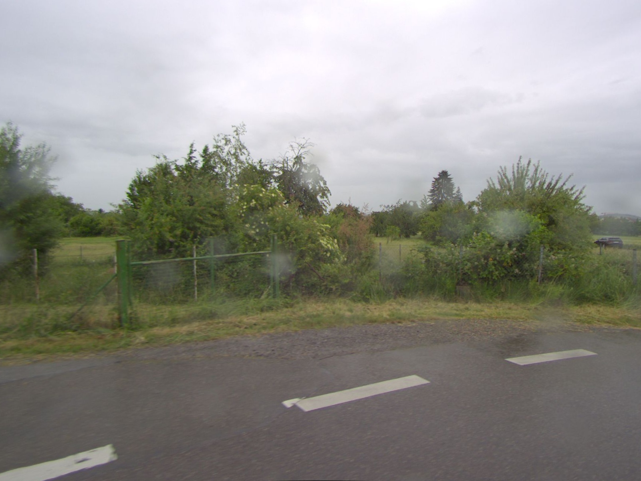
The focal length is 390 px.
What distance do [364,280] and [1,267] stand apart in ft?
38.8

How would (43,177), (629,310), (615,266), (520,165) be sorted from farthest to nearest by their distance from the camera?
1. (520,165)
2. (43,177)
3. (615,266)
4. (629,310)

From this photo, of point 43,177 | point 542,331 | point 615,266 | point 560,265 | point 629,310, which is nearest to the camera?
point 542,331

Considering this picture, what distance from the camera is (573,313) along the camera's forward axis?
7963mm

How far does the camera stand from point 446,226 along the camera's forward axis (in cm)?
3777

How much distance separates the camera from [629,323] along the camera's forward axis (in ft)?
25.2

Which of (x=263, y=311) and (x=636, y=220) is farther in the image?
(x=636, y=220)

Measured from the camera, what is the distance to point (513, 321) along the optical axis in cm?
739

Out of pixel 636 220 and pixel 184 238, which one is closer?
pixel 636 220

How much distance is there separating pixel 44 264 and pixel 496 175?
92.5ft

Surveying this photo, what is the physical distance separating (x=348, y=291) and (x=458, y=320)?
318 cm

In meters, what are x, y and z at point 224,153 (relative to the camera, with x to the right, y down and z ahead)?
(-5.35, -4.66, 22.16)

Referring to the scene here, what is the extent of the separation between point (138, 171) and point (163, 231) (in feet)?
45.1

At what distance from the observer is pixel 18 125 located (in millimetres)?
13211

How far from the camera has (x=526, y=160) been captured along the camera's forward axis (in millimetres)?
27163

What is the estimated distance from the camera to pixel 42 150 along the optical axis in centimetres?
1483

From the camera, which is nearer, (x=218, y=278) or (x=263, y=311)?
(x=263, y=311)

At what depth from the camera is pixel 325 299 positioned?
387 inches

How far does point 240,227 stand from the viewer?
43.5ft

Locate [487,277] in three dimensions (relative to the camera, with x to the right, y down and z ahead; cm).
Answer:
(408, 88, 961)

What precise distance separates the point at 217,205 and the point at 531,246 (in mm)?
9404

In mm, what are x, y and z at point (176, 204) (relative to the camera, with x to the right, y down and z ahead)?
(-4103, -986, 11309)

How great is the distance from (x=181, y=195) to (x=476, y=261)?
356 inches
